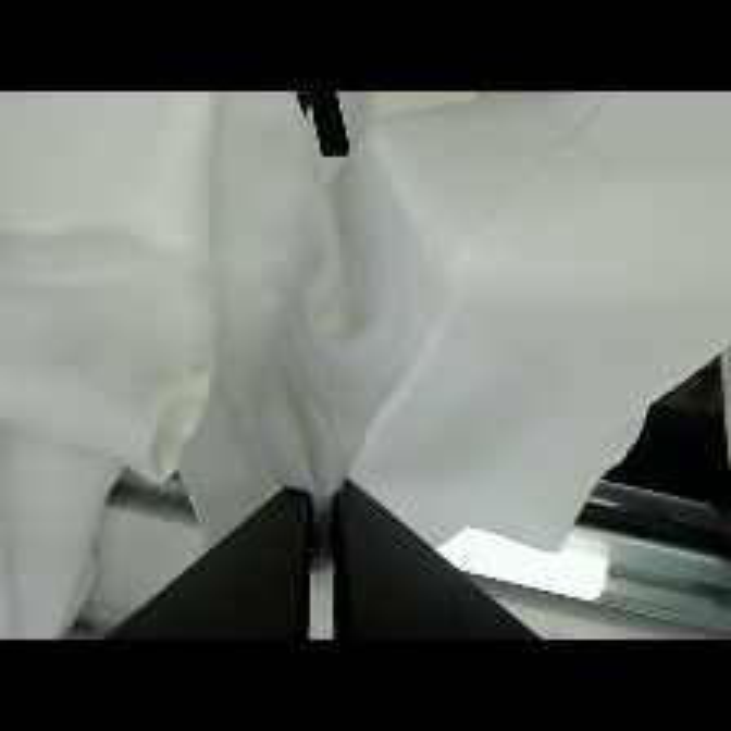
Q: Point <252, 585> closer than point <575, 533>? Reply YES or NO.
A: YES
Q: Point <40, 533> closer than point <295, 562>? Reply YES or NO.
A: NO
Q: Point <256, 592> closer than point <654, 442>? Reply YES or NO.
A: YES
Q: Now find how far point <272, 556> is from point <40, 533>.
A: About 11.6 inches, straight-line.
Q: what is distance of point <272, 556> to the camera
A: 5.8 inches from the camera.
